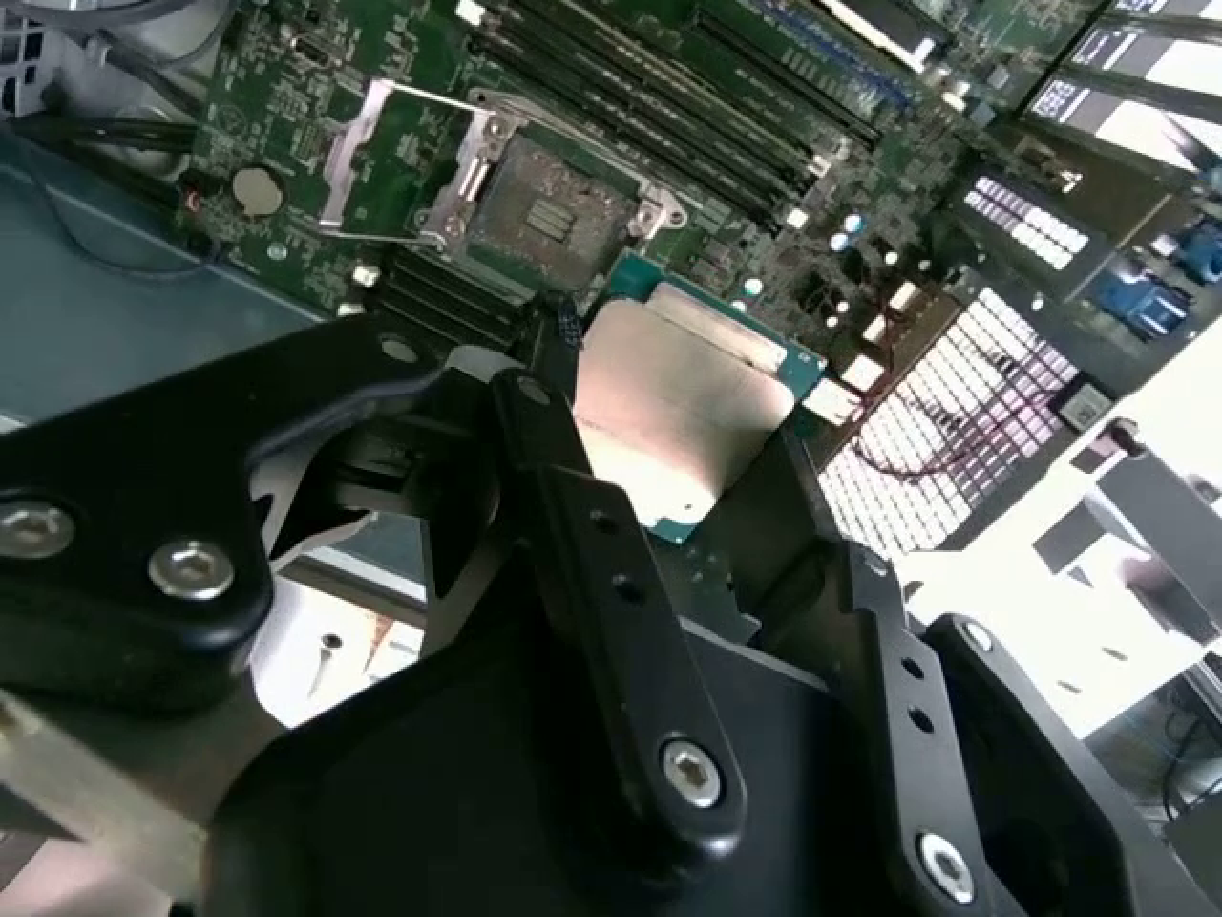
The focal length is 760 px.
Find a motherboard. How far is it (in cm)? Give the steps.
Pixel: (493, 151)
Opposite edges: (186, 176), (953, 176)
Span in the image = 953 - 186 = 767 px
Real span ≈ 32.3 cm
Distance from the camera = focal length * real span / span in the image = 760 * 32.3 / 767 = 32.0 cm
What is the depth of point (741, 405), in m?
0.152
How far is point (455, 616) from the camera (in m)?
0.101
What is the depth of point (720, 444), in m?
0.157
